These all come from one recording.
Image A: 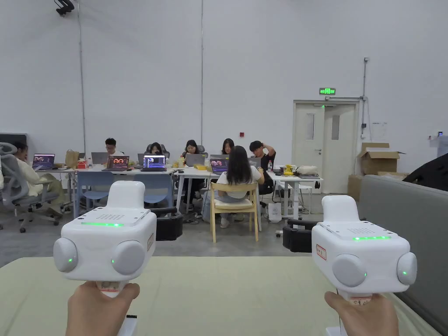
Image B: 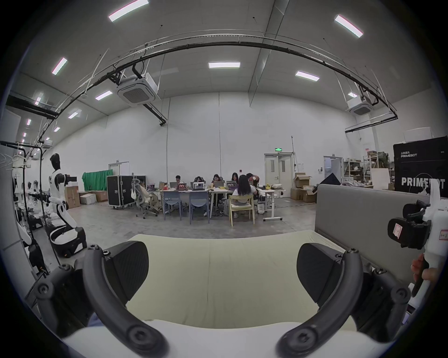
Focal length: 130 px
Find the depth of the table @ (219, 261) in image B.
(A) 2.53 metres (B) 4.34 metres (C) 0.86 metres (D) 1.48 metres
(C) 0.86 metres
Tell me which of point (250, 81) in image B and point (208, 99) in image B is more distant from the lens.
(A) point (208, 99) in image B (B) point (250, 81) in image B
(A) point (208, 99) in image B
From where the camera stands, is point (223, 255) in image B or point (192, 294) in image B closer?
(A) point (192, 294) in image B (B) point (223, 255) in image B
(A) point (192, 294) in image B
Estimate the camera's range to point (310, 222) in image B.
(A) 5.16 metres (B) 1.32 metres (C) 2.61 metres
(C) 2.61 metres
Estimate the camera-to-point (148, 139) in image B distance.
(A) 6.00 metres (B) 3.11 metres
(A) 6.00 metres
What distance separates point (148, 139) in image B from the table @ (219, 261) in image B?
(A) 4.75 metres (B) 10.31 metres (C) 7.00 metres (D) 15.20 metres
(C) 7.00 metres
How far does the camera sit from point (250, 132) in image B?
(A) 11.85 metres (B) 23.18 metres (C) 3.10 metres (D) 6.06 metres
(D) 6.06 metres
